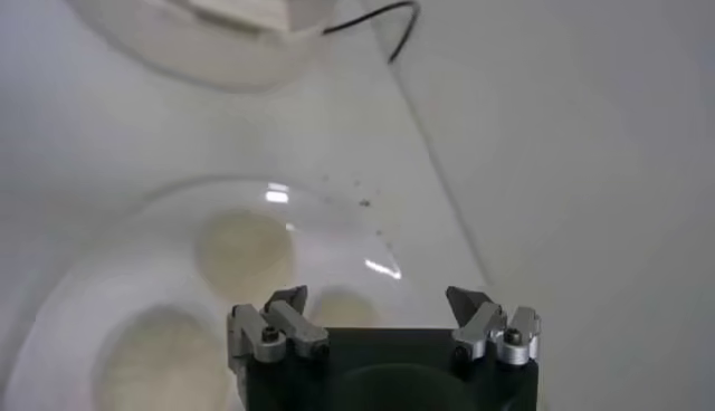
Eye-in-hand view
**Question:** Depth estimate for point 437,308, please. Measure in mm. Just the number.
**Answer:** 389

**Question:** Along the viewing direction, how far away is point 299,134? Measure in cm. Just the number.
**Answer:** 40.3

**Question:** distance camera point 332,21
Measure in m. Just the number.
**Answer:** 0.492

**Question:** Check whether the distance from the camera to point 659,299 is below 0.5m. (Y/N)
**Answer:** Y

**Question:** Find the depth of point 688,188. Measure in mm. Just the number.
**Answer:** 311

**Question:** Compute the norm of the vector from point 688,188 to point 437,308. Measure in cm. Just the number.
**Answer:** 24.8

